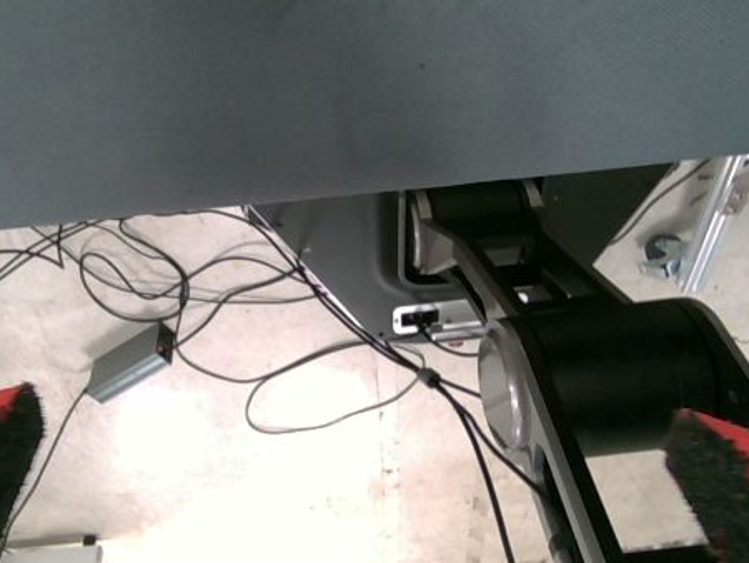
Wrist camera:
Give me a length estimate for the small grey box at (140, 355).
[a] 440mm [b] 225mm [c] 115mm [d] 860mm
[b] 225mm
